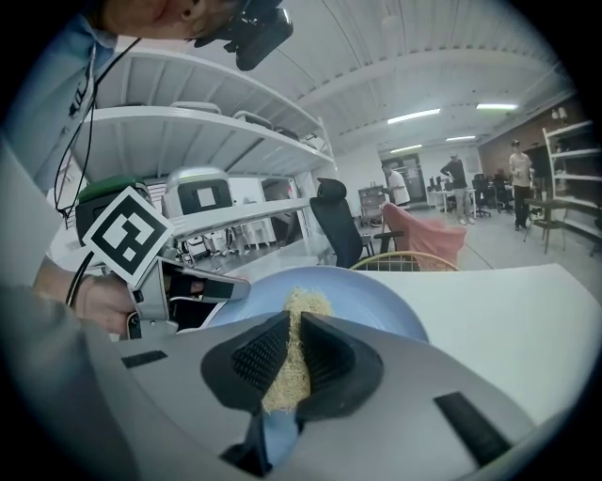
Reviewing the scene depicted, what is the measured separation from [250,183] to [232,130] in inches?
133.73

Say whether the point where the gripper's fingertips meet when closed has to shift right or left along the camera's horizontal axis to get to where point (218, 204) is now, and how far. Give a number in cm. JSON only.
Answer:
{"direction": "left", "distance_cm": 35.4}

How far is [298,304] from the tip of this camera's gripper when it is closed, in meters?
0.013

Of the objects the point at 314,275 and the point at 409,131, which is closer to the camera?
the point at 314,275

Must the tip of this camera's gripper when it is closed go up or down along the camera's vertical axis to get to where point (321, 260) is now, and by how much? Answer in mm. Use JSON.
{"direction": "down", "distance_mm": 70}

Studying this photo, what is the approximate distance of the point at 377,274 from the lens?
0.997 ft

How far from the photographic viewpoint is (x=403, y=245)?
1085 mm

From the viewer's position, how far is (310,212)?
1.821m

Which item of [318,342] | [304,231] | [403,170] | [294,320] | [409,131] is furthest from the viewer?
[403,170]

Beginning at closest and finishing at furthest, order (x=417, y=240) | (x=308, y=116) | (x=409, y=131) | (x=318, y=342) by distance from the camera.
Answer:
1. (x=318, y=342)
2. (x=417, y=240)
3. (x=308, y=116)
4. (x=409, y=131)

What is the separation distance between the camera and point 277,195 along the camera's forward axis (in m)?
4.790

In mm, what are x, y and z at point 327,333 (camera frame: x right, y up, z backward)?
(18, -54, -75)

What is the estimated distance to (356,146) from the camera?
4.008 meters

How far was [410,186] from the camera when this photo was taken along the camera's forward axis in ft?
12.959

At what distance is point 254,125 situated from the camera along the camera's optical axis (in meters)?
0.583

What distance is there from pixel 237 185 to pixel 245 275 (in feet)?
11.116

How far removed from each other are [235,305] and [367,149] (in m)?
5.468

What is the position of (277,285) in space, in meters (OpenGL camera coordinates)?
(-0.030, -0.065, -0.214)

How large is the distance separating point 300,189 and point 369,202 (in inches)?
139.46

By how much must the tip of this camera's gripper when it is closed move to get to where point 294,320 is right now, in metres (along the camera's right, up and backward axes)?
(0.005, -0.011, -0.002)

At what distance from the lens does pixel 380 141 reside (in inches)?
147.66

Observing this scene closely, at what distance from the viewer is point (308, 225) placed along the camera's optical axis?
187.6 centimetres

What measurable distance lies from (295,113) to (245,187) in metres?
2.936

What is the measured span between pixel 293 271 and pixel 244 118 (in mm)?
942

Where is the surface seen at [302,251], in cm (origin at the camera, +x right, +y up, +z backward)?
(4.1, -7.1, -122.6)

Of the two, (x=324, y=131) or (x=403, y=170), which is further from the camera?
(x=403, y=170)

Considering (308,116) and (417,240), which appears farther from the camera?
(308,116)
